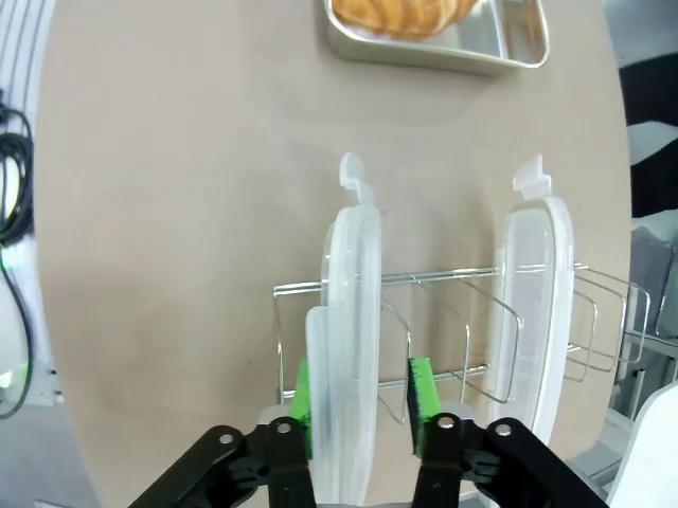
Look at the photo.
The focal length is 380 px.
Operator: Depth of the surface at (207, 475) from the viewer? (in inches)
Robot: 3.6in
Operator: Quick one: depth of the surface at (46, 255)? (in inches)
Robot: 10.1in
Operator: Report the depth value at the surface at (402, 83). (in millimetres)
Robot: 288mm
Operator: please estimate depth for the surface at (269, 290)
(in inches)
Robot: 11.5in
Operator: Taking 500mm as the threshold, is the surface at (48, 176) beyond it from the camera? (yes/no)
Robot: no
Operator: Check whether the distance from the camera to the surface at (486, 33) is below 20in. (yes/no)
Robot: yes
